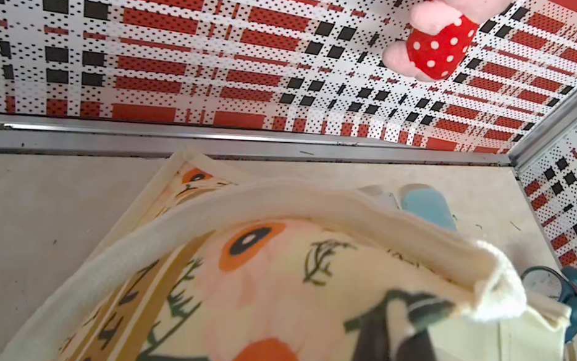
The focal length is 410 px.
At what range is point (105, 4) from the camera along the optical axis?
0.43 meters

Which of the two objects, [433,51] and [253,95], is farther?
[253,95]

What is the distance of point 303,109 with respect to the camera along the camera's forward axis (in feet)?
2.06

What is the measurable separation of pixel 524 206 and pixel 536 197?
0.10 meters

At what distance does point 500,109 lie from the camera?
2.223ft

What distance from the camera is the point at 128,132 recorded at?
22.19 inches

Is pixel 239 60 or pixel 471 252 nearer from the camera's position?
pixel 471 252

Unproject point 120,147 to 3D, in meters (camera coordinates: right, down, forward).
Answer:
(-0.186, -0.042, 0.546)

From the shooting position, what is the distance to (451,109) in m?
0.67

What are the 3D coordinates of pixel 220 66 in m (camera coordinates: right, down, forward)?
(-0.079, -0.133, 0.528)

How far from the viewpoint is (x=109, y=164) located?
0.52 meters

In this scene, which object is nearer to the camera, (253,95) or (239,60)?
(239,60)

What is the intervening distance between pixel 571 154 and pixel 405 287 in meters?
0.78

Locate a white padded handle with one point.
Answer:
(305, 207)

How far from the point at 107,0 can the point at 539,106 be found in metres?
0.68

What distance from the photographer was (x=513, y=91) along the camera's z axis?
638 mm

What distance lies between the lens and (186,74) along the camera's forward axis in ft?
1.75
